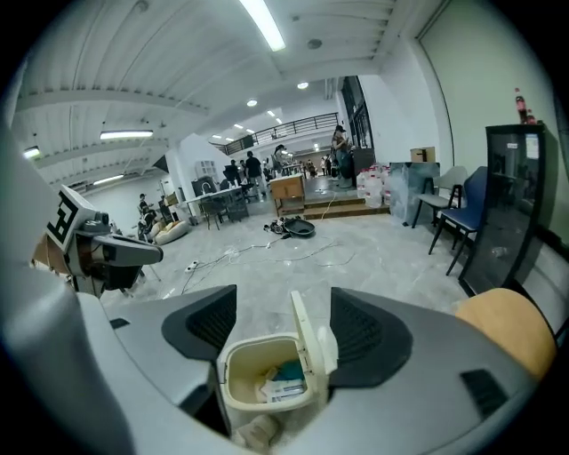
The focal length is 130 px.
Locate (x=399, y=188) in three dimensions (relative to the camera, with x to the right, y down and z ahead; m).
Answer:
(1.568, -0.477, 1.426)

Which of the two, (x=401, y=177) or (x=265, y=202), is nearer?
(x=401, y=177)

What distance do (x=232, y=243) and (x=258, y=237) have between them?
422 millimetres

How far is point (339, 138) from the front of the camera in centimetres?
281.8

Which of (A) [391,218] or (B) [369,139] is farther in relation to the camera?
(B) [369,139]

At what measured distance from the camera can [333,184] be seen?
3.60 m

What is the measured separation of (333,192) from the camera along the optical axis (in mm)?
2707

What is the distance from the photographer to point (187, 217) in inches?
141.53

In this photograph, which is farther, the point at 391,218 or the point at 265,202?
the point at 265,202

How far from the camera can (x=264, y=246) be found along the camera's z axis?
1.71 metres

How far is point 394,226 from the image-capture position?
4.831ft

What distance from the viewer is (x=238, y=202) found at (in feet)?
10.97

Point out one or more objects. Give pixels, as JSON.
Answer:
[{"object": "lid", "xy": [307, 342]}, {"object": "bin", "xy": [241, 392]}]

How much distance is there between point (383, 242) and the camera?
124.5 cm

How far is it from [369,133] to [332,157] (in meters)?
2.07

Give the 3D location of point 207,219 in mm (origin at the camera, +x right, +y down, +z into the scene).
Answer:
(-1977, -145, 3300)

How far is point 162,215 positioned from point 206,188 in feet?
7.61

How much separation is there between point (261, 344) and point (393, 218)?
2.24m
